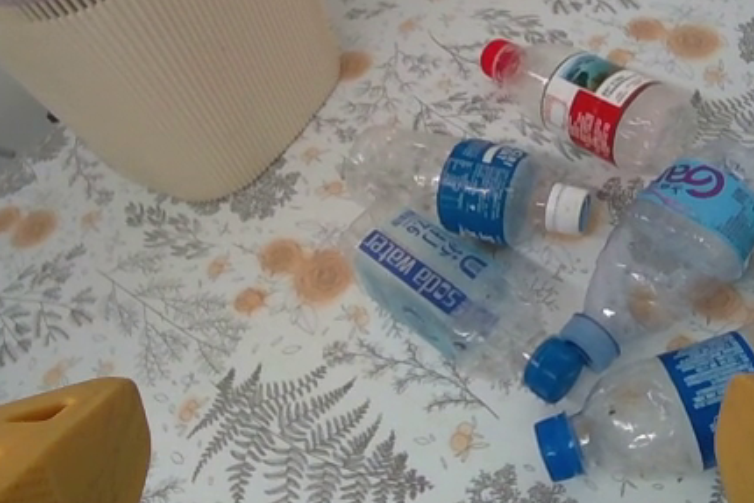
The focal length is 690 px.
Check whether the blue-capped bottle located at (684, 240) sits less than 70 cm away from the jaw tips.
Yes.

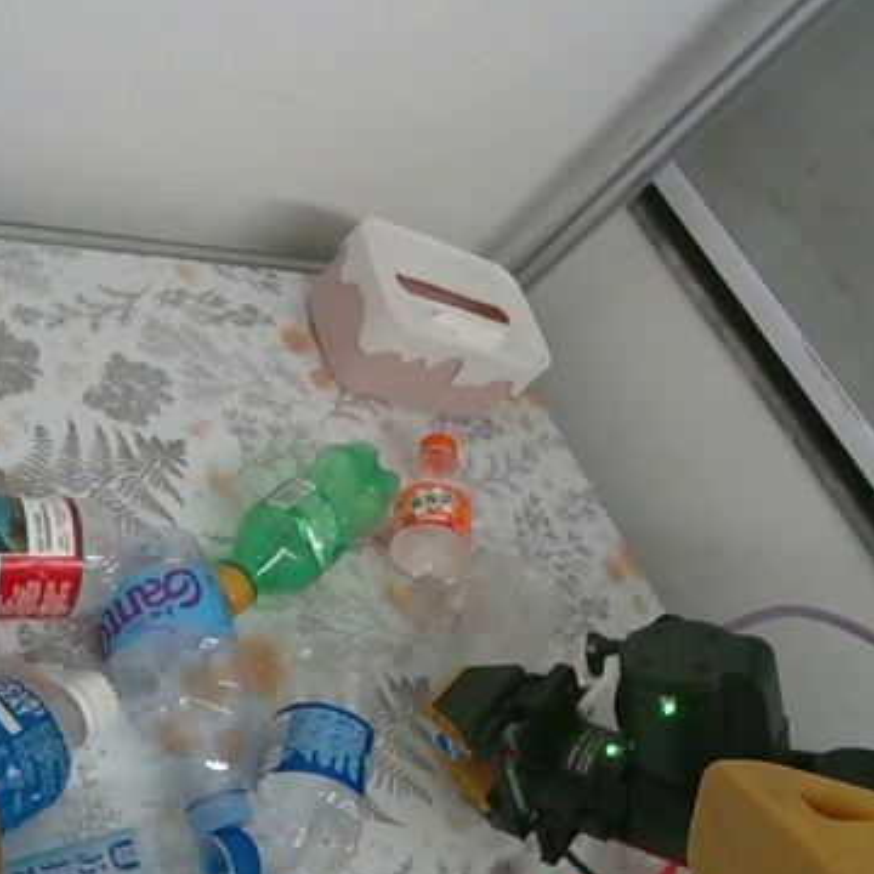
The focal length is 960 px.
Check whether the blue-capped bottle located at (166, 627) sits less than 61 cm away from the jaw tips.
Yes.

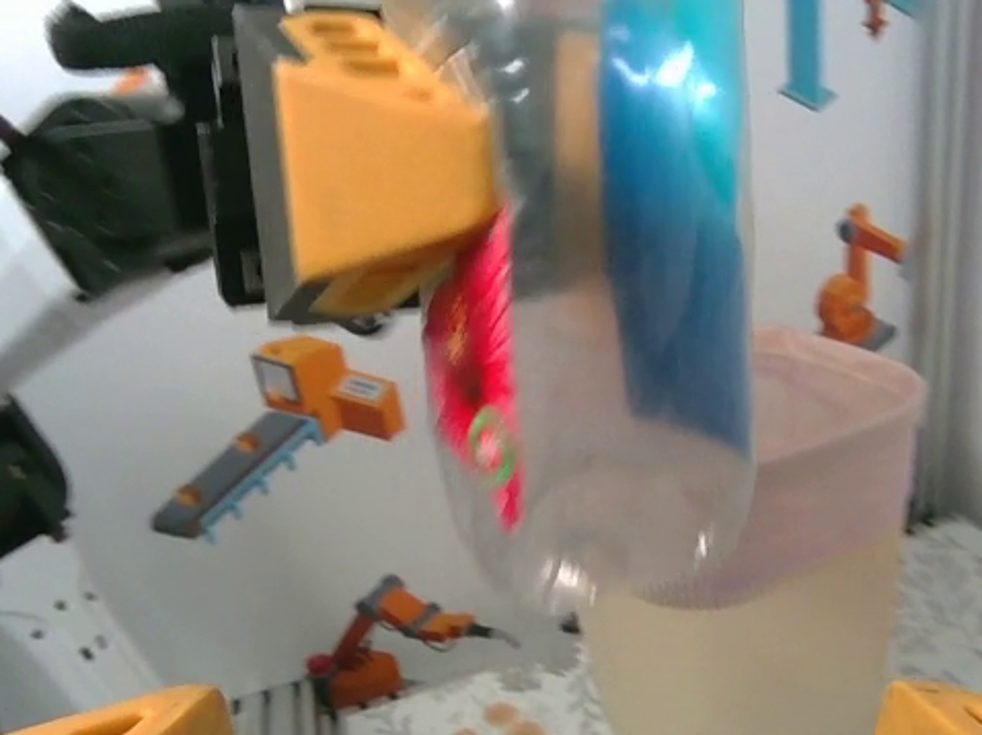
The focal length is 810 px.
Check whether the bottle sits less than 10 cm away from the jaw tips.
Yes.

